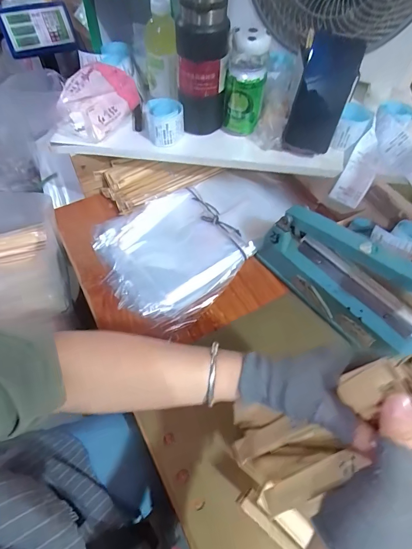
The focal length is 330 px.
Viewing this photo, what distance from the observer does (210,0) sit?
17.50 inches

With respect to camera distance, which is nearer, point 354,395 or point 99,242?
point 354,395

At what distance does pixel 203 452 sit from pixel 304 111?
0.540 m

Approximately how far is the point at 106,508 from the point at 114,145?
54.4 cm

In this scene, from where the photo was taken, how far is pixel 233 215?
635mm

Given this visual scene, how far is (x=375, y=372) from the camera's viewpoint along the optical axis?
0.251m

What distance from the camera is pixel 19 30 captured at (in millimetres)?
1147

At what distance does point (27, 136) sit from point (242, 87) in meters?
0.959

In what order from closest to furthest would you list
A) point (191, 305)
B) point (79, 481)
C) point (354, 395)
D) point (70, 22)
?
point (354, 395), point (79, 481), point (191, 305), point (70, 22)

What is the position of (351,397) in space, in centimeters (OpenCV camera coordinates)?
(11.7, 10.0, 26.9)

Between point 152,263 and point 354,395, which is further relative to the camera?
point 152,263

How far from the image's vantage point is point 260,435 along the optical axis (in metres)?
0.365

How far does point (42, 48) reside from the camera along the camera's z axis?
3.960 ft

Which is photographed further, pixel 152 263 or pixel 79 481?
pixel 152 263

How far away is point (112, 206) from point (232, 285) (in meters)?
0.296

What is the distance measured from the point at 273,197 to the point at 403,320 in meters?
0.375

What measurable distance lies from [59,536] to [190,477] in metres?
0.221

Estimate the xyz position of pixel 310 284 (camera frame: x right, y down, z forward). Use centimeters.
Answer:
(16.8, 1.6, 53.2)

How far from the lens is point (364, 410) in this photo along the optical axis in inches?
10.16

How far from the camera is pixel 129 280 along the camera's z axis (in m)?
0.566

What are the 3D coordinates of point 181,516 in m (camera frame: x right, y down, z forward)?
(-0.030, 0.299, 0.412)

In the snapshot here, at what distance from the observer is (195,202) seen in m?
0.641

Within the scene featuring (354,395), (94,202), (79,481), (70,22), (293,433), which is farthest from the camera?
(70,22)
